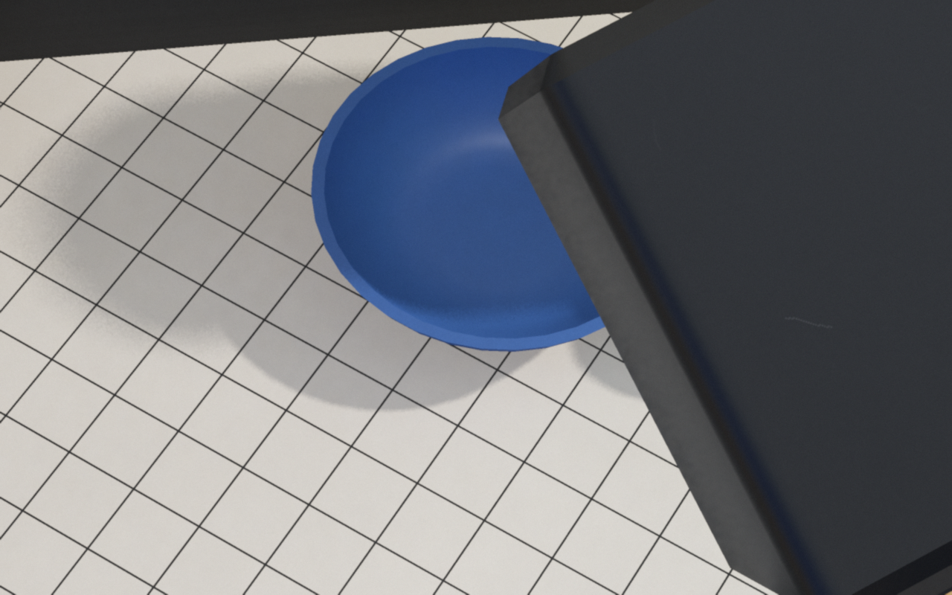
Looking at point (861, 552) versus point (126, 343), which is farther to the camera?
point (126, 343)

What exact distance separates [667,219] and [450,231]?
383mm

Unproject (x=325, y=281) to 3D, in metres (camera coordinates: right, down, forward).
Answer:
(-0.035, -0.004, 0.620)

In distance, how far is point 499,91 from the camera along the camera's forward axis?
637 mm

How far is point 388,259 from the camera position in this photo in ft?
2.026

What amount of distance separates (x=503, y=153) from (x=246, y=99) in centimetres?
6.5

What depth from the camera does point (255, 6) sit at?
2.116 feet

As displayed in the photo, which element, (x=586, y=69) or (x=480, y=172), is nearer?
(x=586, y=69)

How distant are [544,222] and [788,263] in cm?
38.4

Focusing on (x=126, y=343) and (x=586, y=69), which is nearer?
(x=586, y=69)

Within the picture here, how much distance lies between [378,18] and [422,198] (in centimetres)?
5.4

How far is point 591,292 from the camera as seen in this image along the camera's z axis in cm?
28.1

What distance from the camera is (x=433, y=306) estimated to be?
24.06 inches

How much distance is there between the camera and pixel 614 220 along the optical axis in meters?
0.244

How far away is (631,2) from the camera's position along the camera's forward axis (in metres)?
0.664

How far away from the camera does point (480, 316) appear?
0.611 meters

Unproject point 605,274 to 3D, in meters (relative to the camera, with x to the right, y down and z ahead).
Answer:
(0.013, -0.002, 0.264)

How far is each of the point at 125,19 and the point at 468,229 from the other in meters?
0.100

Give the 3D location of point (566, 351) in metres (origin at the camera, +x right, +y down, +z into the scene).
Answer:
(0.021, 0.013, 0.612)

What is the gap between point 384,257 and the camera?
2.024 feet

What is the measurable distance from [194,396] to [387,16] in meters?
0.115
